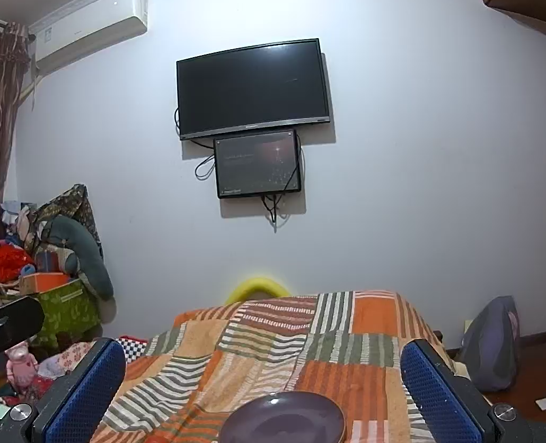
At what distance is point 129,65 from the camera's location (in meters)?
1.61

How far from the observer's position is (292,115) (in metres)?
1.45

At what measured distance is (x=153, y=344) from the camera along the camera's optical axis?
0.77m

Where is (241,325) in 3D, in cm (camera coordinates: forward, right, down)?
(77.1, -7.7, 25.3)

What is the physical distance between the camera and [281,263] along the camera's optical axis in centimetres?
158.2

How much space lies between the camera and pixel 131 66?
161.3 centimetres

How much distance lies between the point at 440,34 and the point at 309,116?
90.2 centimetres

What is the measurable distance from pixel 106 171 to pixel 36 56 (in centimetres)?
106.7

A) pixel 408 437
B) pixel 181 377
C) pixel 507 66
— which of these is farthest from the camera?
pixel 507 66

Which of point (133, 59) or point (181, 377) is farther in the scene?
point (133, 59)

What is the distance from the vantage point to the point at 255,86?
4.788 feet

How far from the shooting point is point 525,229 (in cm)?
138.8

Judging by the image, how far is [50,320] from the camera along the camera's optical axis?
4.233 feet

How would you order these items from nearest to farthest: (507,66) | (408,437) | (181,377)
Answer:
(408,437)
(181,377)
(507,66)

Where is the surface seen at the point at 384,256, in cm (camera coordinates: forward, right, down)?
(151.0, 53.5, 16.4)

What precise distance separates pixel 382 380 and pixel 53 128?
2.19 meters

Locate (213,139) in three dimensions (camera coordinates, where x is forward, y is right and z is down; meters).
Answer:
(1.551, -0.285, -0.404)

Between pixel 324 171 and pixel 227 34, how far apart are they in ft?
2.95

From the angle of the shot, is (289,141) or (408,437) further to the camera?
(289,141)

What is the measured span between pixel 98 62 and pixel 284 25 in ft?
3.70

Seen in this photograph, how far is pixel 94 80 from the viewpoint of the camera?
1649mm

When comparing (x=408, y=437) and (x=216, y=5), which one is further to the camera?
(x=216, y=5)

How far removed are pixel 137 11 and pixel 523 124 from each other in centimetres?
221.3
